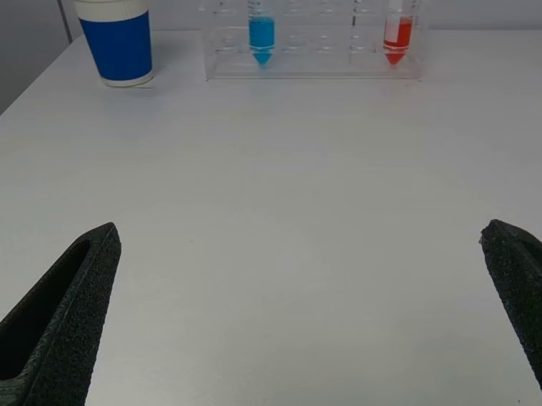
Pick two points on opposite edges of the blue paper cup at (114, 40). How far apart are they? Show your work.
Real size: about 6.6 cm
Endpoints: (87, 42), (151, 38)
Size in pixels = sqrt((151 - 87)^2 + (42 - 38)^2) = 64 px
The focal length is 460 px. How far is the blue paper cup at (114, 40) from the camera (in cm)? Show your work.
Distance = focal length * real size / size in pixels = 460 * 6.6 / 64 = 47.4 cm
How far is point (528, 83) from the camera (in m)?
0.510
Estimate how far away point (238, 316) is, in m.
0.271
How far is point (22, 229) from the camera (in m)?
0.331
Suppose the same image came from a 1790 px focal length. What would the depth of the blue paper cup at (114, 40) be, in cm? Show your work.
Distance = focal length * real size / size in pixels = 1790 * 6.6 / 64 = 184.6 cm
